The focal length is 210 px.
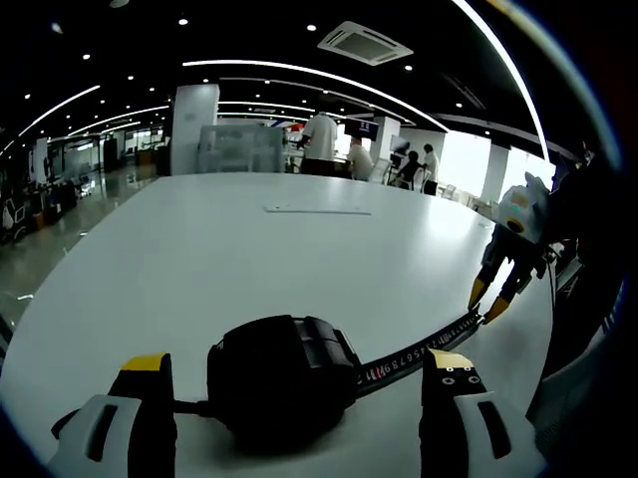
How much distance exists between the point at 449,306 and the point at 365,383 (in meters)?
0.186

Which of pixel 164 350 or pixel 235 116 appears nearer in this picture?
pixel 164 350

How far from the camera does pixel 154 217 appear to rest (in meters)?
0.369

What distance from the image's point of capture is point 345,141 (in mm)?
5303

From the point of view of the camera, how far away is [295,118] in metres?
5.435

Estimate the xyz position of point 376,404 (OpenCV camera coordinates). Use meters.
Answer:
(0.053, 0.120, 0.128)

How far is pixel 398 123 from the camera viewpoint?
510.8cm

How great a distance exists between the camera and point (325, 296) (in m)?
0.240

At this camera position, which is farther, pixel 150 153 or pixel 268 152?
pixel 150 153

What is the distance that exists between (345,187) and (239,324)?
0.774 metres

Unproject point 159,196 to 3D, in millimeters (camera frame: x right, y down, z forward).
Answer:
(-443, -166, 505)

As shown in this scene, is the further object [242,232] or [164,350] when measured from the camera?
[242,232]

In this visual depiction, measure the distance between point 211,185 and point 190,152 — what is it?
13.957ft

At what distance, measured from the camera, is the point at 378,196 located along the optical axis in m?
0.801

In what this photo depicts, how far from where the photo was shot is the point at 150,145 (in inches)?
152.95

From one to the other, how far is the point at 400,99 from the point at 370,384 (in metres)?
5.543

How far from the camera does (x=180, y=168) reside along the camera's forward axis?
3752mm
